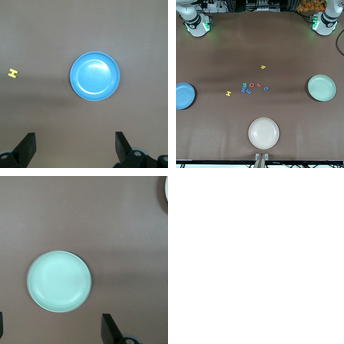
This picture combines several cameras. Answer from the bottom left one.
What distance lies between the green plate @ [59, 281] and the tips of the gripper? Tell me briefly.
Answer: The green plate @ [59, 281] is located 0.388 metres from the end effector's fingertips.
